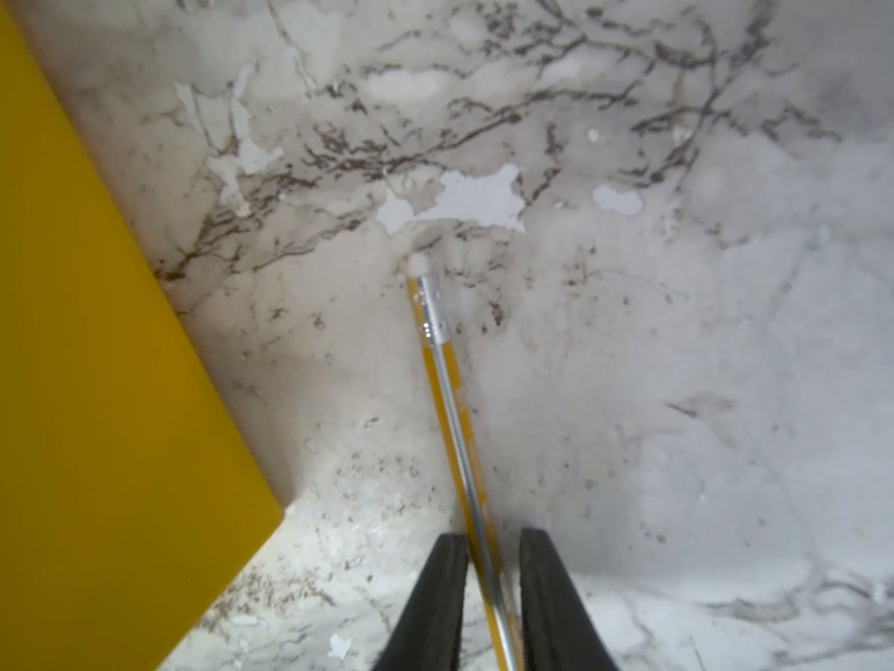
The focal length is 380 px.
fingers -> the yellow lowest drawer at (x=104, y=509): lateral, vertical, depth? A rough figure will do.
64 mm left; 35 mm up; 17 mm back.
